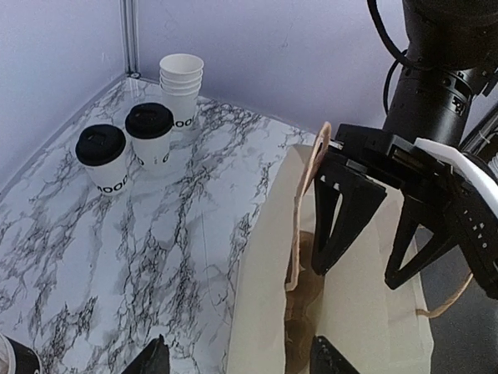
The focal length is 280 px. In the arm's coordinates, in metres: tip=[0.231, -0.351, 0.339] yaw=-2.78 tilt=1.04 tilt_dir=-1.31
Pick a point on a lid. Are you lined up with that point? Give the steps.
Lid: pixel (102, 142)
Where the gripper would land if lowered vertically: (204, 370)
Gap right in the picture ≈ -0.191 m
Gap up in the picture ≈ 0.317 m
Picture right, in the arm's axes = (cos(yaw), sin(yaw)) = (cos(-2.78), sin(-2.78)) = (-0.935, -0.354)
Picture up, in the arm's axes = (-sin(yaw), cos(yaw)) = (0.354, -0.935)
Move = gap right · picture right + gap up · picture up = -0.191 · (-0.935, -0.354) + 0.317 · (0.354, -0.935) = (0.291, -0.229) m
Goal = tip + move = (0.231, -0.351) + (0.291, -0.229) = (0.522, -0.580) m
Distance to move = √(0.291² + (-0.229)²) = 0.370 m
Lined up (within 0.02 m)? 0.370 ≥ 0.02, so no
